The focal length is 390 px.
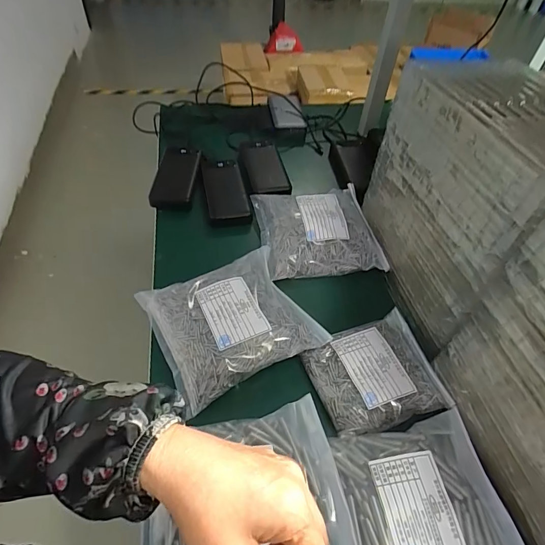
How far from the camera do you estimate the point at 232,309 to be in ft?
1.664

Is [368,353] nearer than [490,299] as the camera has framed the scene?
No

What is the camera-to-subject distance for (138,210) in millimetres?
1559

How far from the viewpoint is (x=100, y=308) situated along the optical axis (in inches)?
70.31

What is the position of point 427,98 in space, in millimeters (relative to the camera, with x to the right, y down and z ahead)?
(187, -210, 467)

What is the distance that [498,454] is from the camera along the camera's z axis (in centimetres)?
41.4

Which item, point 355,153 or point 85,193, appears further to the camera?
point 85,193

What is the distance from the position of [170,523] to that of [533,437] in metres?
0.344

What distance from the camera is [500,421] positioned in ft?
1.316

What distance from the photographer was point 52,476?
0.213 meters

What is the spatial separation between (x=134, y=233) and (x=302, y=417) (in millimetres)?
1378

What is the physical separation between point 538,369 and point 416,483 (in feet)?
0.533

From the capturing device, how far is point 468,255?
42.4cm

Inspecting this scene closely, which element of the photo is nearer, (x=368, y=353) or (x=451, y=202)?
(x=451, y=202)

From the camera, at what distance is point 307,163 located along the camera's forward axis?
84.8 cm

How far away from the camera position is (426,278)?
51.2cm

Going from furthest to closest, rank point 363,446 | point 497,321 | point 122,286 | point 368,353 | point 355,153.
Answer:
point 122,286 → point 355,153 → point 368,353 → point 363,446 → point 497,321

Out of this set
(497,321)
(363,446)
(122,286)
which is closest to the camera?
(497,321)

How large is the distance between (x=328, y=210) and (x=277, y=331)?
0.254m

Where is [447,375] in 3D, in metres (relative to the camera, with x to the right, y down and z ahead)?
(0.213, 0.125, 0.470)

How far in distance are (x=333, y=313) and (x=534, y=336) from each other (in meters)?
0.331

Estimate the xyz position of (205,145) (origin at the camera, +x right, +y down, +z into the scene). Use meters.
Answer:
(-0.146, -0.276, 0.837)

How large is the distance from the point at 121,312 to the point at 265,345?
1.491 meters
